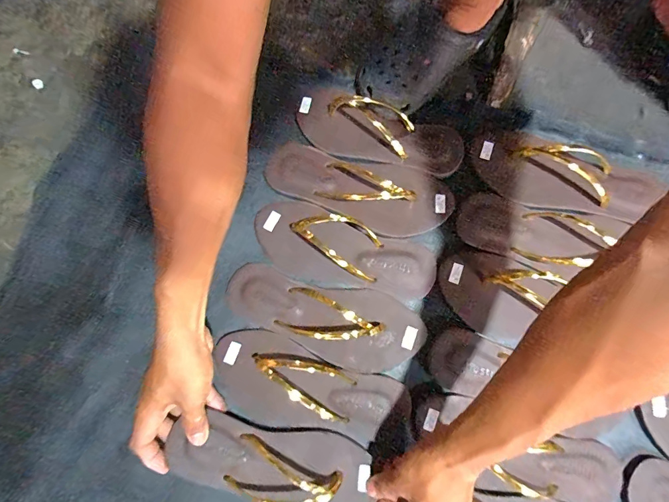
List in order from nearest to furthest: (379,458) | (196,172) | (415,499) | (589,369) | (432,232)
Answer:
(589,369) → (196,172) → (415,499) → (379,458) → (432,232)

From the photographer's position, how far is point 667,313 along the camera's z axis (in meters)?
0.21

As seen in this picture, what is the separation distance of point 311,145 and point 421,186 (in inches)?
6.08

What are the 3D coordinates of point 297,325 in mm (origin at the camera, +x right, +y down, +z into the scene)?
(-45, 90, 465)

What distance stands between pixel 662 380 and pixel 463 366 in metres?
0.24

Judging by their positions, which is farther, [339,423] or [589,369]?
[339,423]

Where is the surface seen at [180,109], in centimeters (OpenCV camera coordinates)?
(-11.4, -10.5, 28.4)

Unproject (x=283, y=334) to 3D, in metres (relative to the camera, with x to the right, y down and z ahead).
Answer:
(-0.061, 0.101, 0.462)

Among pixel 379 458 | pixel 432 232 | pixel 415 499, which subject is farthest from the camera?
pixel 432 232

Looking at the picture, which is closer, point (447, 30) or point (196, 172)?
point (196, 172)

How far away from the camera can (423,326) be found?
1.495 feet

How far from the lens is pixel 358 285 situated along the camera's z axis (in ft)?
1.54

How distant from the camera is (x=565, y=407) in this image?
0.26 m

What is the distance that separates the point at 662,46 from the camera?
19.47 inches

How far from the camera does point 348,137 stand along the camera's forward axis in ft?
1.66

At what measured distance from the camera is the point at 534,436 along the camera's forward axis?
277mm

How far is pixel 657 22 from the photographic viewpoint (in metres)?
0.49

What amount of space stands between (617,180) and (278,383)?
50.5 cm

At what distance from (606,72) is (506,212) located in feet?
0.84

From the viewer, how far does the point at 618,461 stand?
0.43m

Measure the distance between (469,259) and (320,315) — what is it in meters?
0.19

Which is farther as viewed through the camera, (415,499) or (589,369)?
(415,499)

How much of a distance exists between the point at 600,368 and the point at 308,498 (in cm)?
31.5
